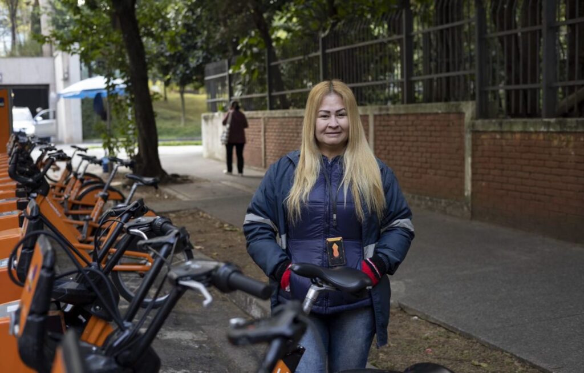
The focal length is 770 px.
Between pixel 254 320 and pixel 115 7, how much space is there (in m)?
14.7

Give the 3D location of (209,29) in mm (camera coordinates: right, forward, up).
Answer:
(-2760, 25812, 5233)

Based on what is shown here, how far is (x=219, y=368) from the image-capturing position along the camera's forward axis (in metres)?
5.41

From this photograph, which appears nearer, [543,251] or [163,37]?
[543,251]

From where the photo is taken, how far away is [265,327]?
184 centimetres

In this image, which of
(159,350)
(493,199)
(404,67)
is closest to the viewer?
(159,350)

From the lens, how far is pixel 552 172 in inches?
344

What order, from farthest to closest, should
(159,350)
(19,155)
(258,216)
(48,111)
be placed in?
(48,111) → (19,155) → (159,350) → (258,216)

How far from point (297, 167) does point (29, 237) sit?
3.92 feet

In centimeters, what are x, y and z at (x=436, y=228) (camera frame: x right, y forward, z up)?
(185, 988, -53)

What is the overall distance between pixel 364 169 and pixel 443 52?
27.1ft

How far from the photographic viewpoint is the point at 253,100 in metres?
20.0

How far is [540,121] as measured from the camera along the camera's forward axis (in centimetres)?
888

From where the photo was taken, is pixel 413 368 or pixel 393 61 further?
pixel 393 61

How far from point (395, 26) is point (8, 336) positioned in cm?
983

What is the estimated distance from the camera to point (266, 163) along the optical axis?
18797mm

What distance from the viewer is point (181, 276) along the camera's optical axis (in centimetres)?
208

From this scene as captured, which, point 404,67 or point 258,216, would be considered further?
point 404,67

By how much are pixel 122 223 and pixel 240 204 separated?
967 cm

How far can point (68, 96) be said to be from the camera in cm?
2317

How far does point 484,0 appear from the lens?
10258mm

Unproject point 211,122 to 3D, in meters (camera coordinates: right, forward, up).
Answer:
(-2.47, 23.56, 1.95)

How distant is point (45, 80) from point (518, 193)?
40.9 m
